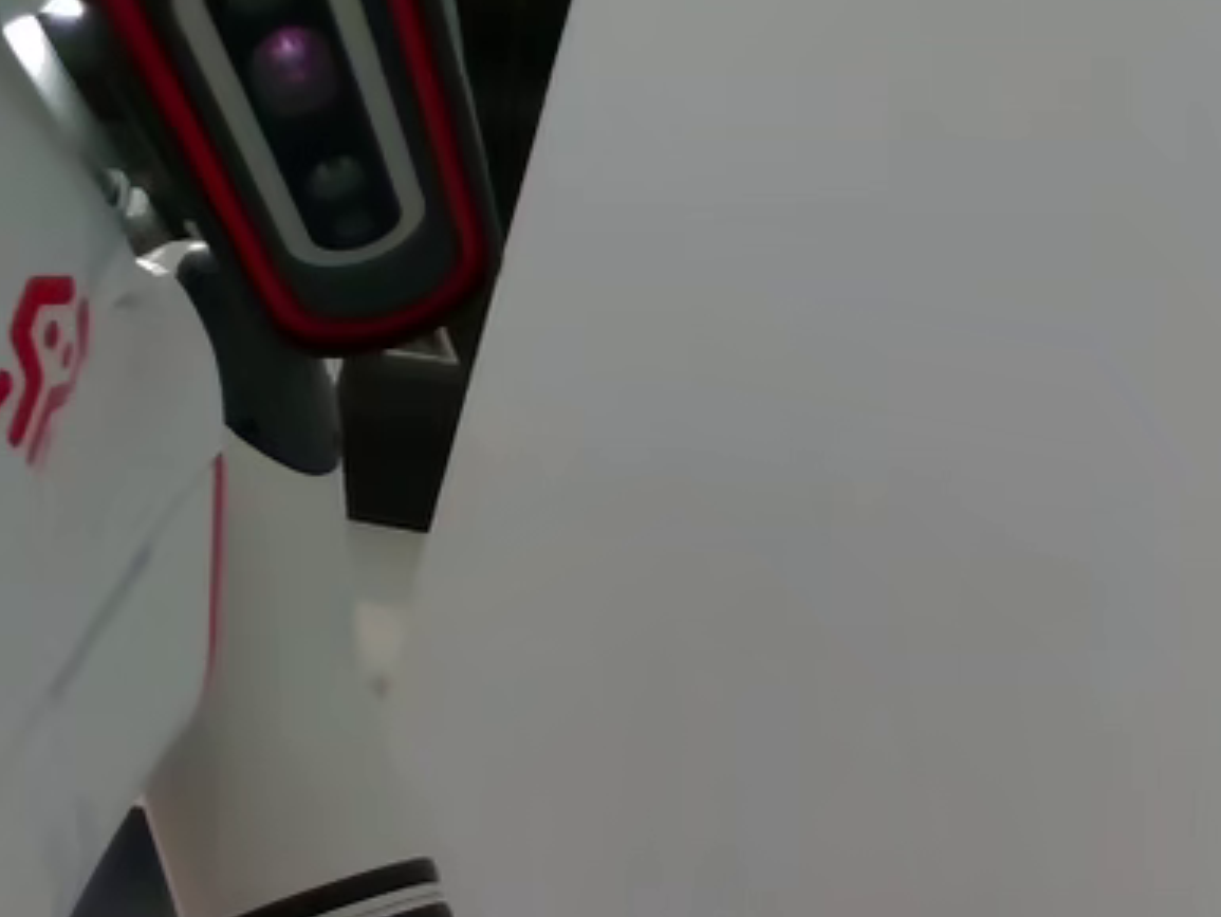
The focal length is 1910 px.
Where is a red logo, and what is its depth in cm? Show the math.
Pixel: (49, 331)
Opposite edges: (6, 431), (73, 284)
Apparent size = √((73 − 6)² + (431 − 284)²) = 162 px
Actual size ≈ 2.5 cm
Distance from the camera = focal length × actual size / apparent size = 1910 × 2.5 / 162 = 29.5 cm
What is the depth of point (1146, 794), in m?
0.738
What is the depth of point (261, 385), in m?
0.453
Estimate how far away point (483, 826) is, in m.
0.766
